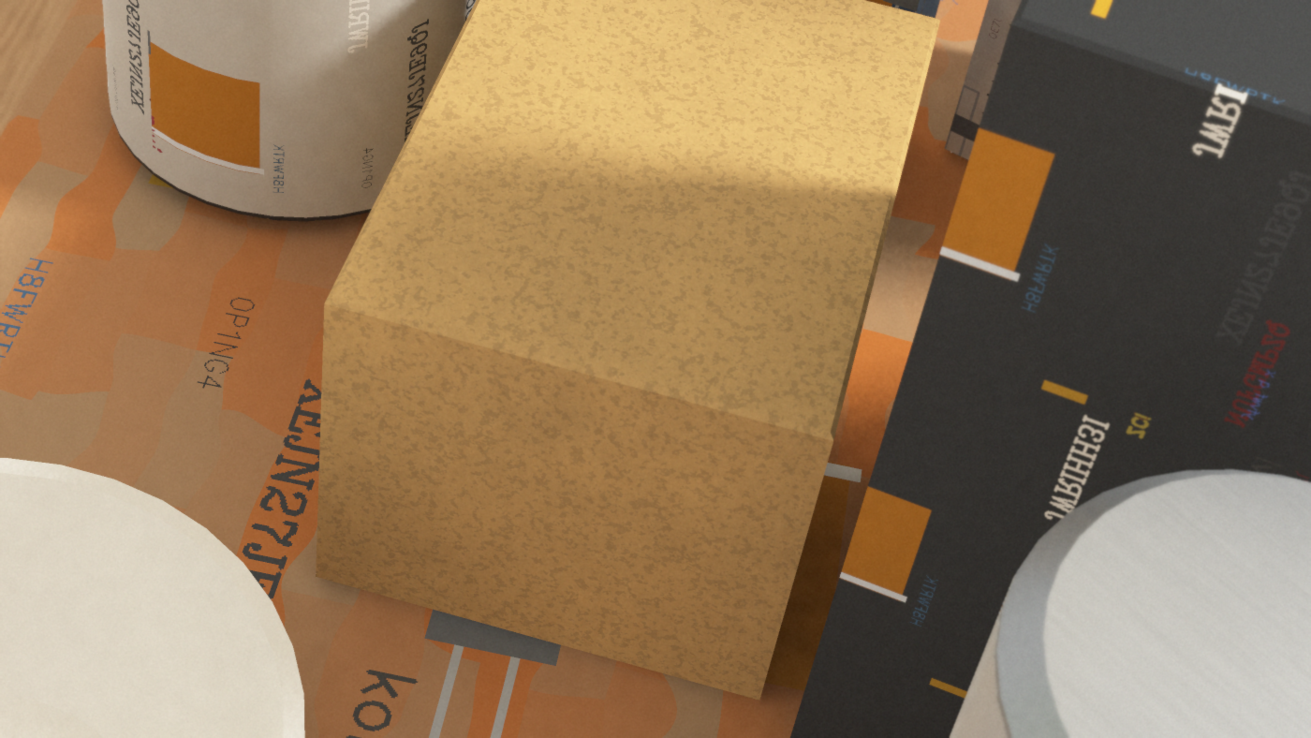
What's the depth to the box near (616, 320)? Answer in a sentence.
It's about 336 millimeters away.
Is it the surface at (1201, 485) or the surface at (419, 97) that's farther from the camera? Answer in a sentence.
My answer is the surface at (419, 97).
From the surface at (1259, 140), how far is the box near (616, 320)? Tell me briefly.
Around 110 millimeters.
Camera-to-surface at (1259, 140) range? Answer in a sentence.
That's 257 millimeters.
distance camera the surface at (463, 51)
Tell me briefly.
Around 373 millimeters.
distance from camera to the surface at (448, 522)? Tell me briefly.
360 millimeters, roughly.
